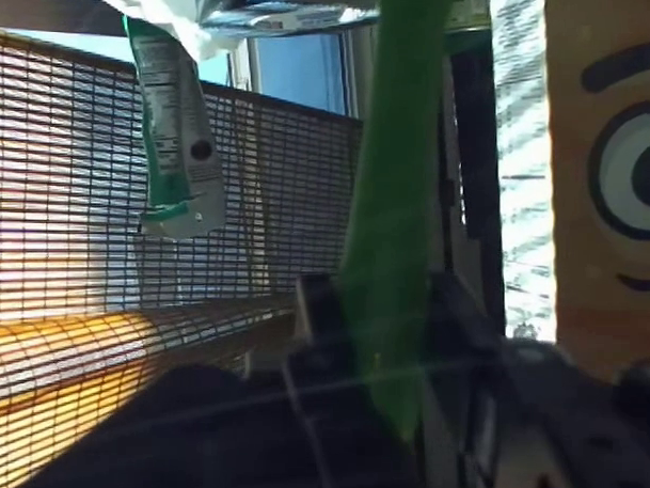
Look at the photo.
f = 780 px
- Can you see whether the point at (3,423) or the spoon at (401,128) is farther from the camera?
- the point at (3,423)
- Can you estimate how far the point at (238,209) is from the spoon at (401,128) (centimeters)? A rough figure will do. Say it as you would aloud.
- one hundred fifty-nine centimetres
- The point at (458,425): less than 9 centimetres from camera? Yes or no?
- no
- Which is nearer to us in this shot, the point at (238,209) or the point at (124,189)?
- the point at (124,189)
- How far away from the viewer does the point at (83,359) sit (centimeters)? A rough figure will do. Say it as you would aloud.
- one hundred thirty-two centimetres
